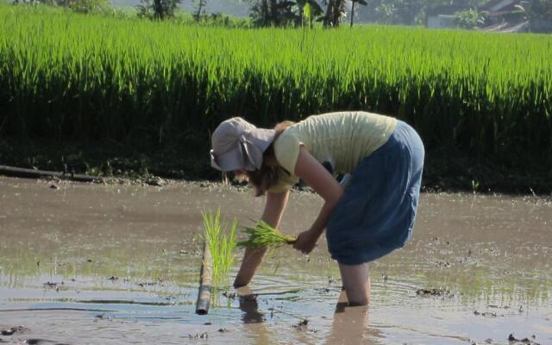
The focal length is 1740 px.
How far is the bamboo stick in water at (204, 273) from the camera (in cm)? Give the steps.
Edges: (207, 242), (198, 314)
Real span ≈ 31.5 cm
Span in pixels = sqrt((207 - 198)^2 + (314 - 242)^2) = 73 px
Depth = focal length * real span / span in pixels = 1740 * 31.5 / 73 = 750.8 cm
